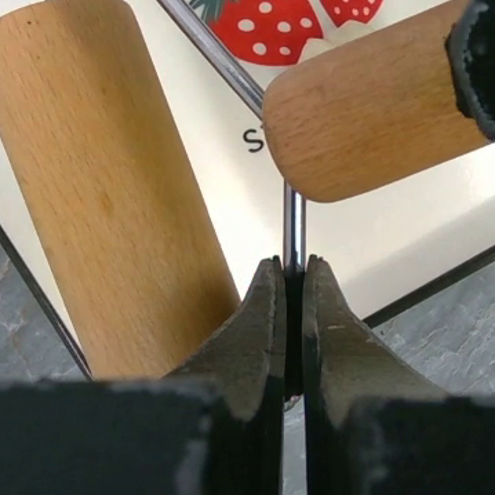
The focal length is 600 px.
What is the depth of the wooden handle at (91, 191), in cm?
13.4
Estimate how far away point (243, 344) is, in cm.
9.3
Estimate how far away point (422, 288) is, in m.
0.28
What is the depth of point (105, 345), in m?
0.13
